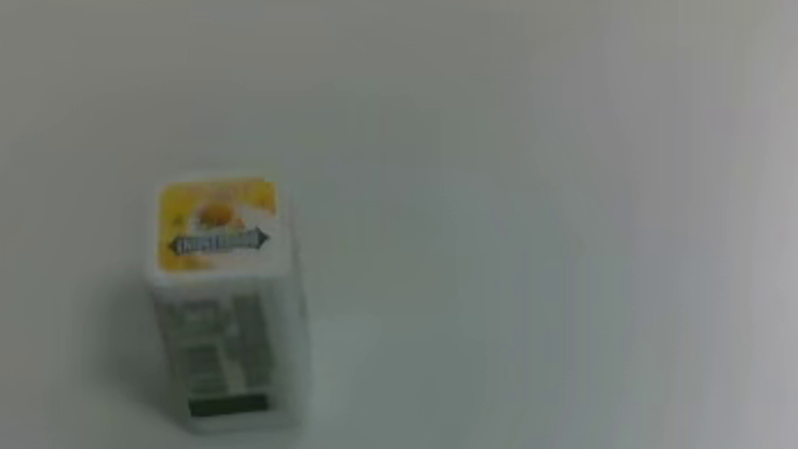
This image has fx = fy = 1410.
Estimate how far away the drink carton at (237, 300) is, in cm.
39.4
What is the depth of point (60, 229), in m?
0.500
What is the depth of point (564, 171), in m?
0.505
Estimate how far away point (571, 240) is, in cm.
48.6
